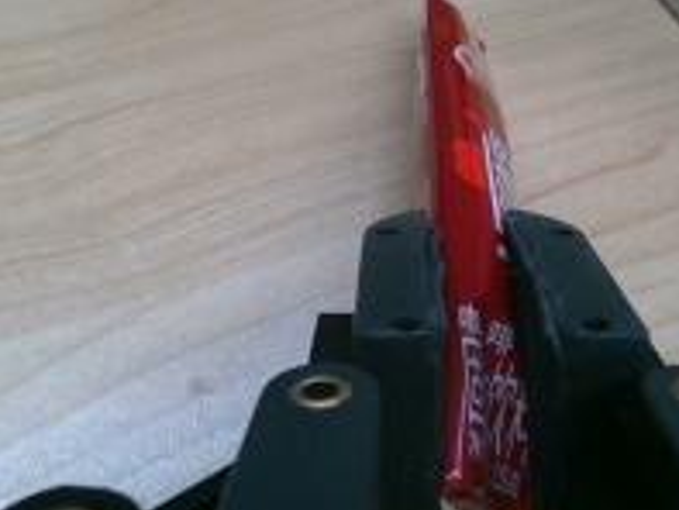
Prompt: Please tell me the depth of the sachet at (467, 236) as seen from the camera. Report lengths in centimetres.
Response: about 10 centimetres

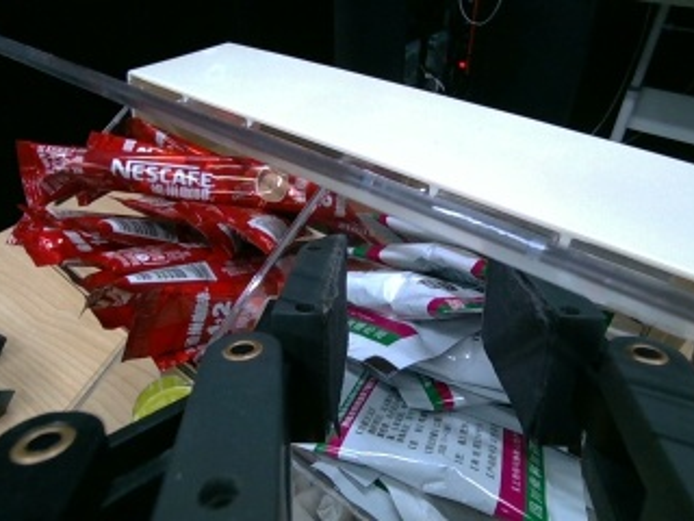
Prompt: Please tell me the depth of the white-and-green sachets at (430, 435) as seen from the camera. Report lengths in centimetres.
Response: about 14 centimetres

